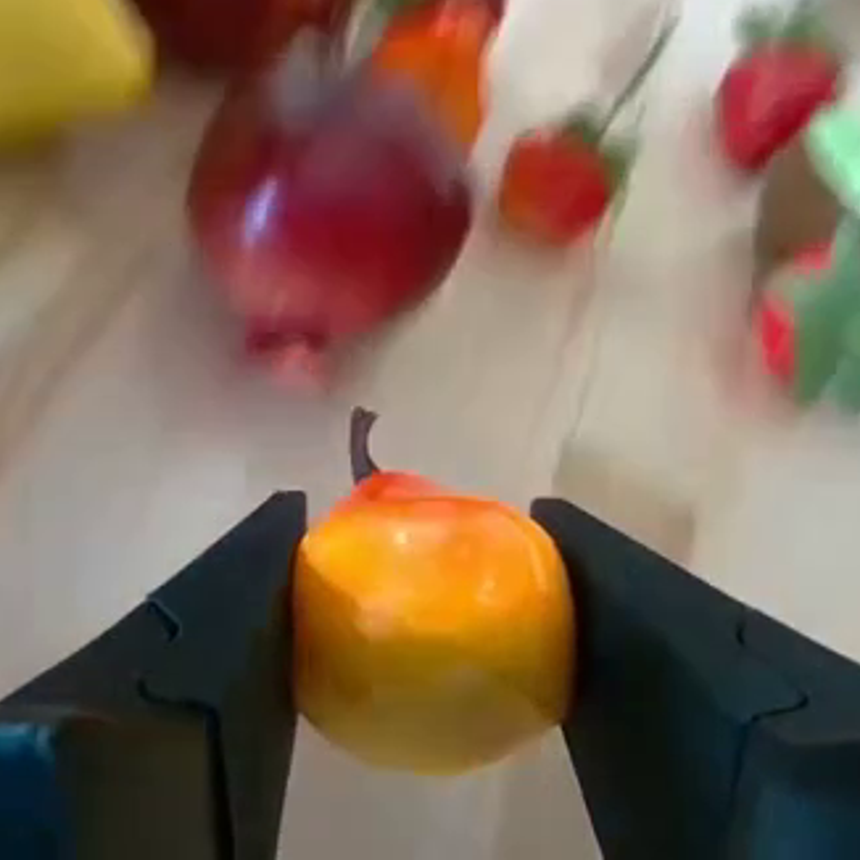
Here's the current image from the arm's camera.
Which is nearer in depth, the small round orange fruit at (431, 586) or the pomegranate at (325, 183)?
small round orange fruit

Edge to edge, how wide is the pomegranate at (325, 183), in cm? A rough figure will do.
5

